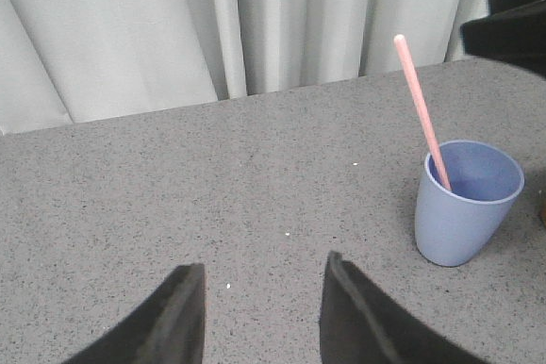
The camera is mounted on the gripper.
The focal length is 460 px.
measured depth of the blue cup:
38 centimeters
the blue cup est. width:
7 centimeters
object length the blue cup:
12 centimeters
